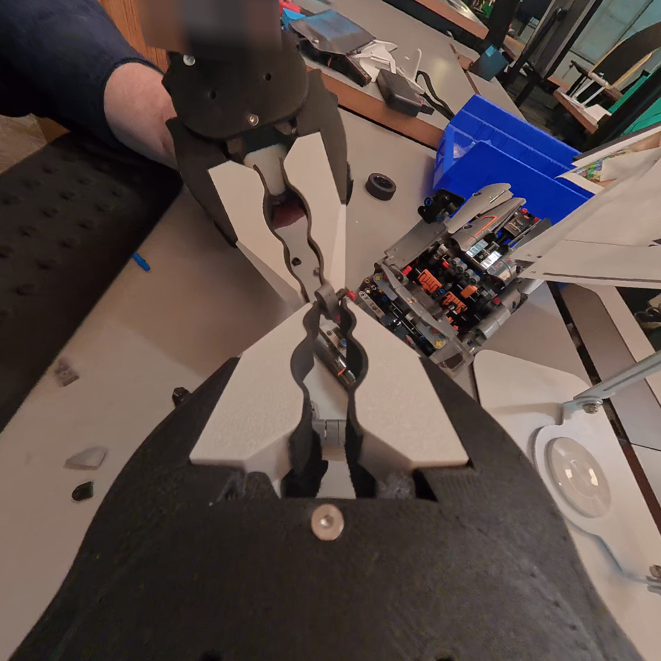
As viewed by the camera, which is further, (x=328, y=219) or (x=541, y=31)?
(x=541, y=31)

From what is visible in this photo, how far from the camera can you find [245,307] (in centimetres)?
23.6

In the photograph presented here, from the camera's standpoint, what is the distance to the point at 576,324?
38.9 cm

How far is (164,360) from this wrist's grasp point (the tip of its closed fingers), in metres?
0.129

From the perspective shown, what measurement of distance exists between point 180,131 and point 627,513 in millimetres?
445

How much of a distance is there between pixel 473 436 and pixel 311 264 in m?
0.244

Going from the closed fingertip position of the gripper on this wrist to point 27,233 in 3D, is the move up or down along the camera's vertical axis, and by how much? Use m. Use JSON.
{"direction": "up", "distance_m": 0.051}

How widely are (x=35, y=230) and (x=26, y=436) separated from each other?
138 millimetres

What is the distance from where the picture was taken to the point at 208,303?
0.226 meters

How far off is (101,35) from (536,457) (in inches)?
19.59

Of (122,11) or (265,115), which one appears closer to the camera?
(265,115)

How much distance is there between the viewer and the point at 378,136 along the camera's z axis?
1.644ft

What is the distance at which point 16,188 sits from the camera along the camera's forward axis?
201 mm

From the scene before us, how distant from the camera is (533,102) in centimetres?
357.9

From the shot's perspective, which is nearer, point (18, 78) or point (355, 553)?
point (355, 553)

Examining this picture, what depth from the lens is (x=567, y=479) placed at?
0.769 ft

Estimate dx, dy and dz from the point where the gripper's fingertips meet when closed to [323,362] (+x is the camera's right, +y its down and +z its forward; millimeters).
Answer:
(-7, 42, 80)

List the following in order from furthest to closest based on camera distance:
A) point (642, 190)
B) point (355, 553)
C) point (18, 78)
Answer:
point (18, 78)
point (642, 190)
point (355, 553)

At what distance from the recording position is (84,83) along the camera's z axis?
21.9 cm

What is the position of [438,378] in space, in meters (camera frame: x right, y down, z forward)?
(0.034, 0.015, 0.086)

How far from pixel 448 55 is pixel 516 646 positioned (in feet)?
4.702

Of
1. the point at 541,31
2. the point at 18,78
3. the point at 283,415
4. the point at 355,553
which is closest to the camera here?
the point at 355,553

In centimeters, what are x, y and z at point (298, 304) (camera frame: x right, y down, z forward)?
(-1.9, -1.5, 16.4)

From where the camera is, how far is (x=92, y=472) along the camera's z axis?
152 millimetres

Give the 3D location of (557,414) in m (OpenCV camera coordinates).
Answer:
(0.231, 0.085, 0.282)

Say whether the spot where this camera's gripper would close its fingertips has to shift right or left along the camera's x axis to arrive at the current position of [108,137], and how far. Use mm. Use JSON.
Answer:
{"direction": "left", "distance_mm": 196}

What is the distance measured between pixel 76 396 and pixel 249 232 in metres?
0.144
